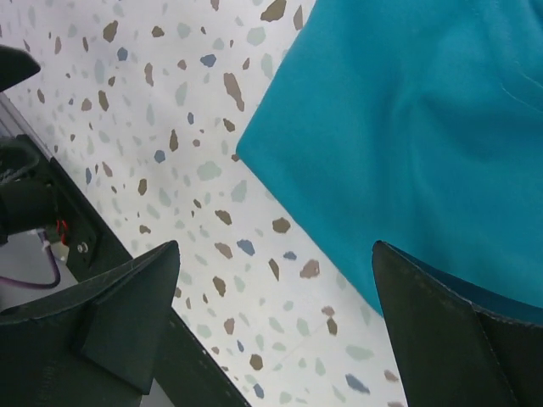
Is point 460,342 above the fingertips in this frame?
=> No.
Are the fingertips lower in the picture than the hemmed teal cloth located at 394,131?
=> Yes.
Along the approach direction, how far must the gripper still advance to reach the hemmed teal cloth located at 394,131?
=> I'd say 2.8 inches.
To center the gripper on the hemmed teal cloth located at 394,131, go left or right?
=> Right, no doubt.
